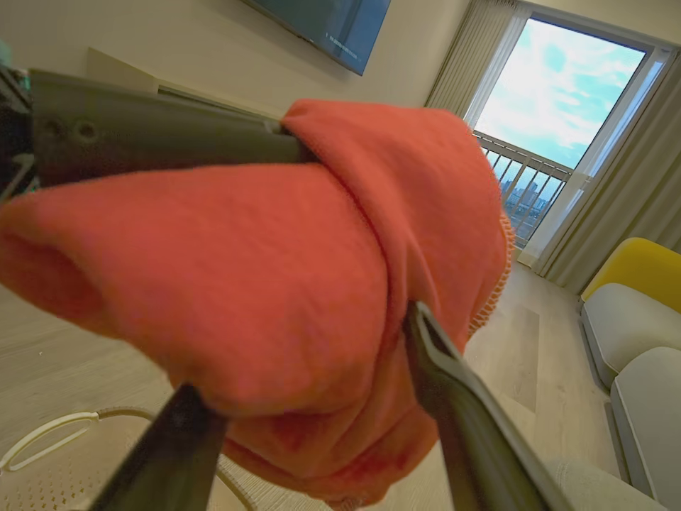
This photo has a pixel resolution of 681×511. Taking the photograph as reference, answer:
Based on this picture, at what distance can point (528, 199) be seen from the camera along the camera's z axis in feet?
11.237

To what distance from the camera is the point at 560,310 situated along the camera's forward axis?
8.028 feet

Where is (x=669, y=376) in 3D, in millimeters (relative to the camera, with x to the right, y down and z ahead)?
(1083, 399, 1161)

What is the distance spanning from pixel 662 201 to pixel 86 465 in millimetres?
3830

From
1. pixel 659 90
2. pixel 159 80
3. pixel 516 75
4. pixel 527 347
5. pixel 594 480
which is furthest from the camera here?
pixel 516 75

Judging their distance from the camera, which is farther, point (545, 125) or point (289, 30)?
point (545, 125)

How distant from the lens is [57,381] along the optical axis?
0.637 metres

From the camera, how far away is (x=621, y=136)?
2.962 meters

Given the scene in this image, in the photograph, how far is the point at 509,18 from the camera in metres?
3.162

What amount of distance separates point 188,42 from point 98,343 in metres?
1.222

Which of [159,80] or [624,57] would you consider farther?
[624,57]

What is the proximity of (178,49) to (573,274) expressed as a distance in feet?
11.053

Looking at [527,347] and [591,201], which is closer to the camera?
[527,347]

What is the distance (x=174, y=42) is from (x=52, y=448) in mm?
1433

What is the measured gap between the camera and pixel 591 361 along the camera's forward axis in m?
1.789

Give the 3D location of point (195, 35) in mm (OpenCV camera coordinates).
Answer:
(-582, -886, 1382)

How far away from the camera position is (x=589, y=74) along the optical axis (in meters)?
3.120

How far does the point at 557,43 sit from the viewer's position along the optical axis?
318.6 cm

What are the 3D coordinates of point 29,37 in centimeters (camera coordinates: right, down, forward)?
(-92.1, -64.8, 97.4)

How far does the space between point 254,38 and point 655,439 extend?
2102 millimetres

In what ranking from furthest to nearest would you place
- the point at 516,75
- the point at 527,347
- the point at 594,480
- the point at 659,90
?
the point at 516,75, the point at 659,90, the point at 527,347, the point at 594,480

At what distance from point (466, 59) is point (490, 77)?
283mm

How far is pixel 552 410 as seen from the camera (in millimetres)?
1234
